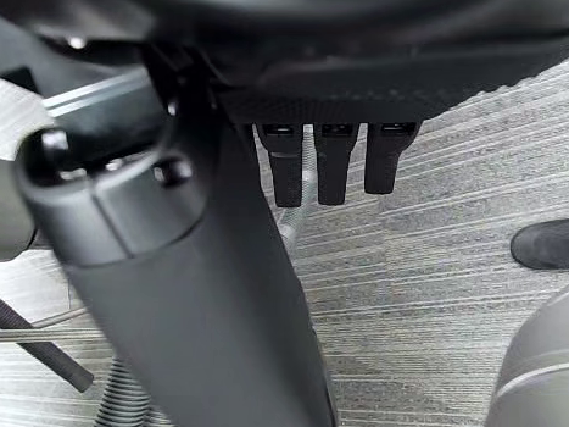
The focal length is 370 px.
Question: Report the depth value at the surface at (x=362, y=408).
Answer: 61.7 cm, roughly.

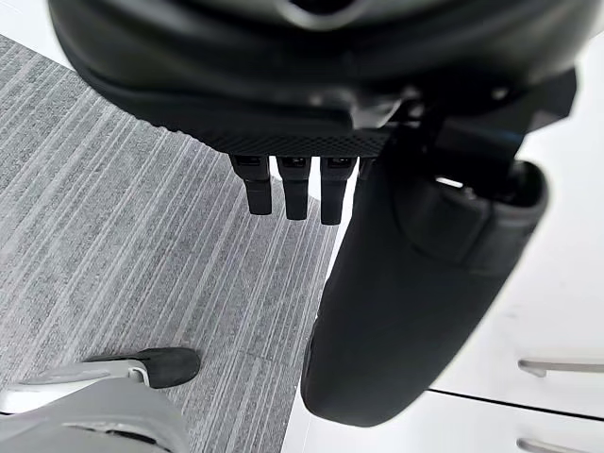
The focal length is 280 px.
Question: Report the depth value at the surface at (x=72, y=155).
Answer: 52.2 cm, roughly.

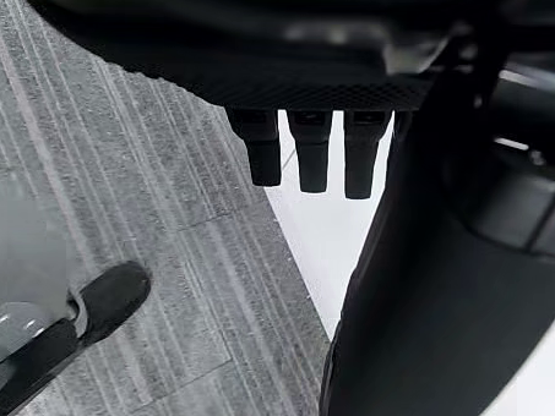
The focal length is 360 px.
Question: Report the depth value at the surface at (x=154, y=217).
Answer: 59.3 cm, roughly.

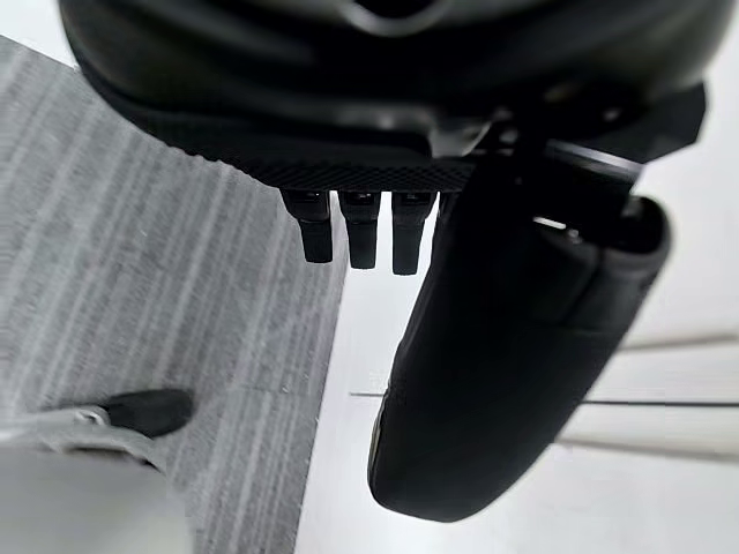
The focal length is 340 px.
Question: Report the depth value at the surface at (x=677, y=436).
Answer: 20.0 cm, roughly.

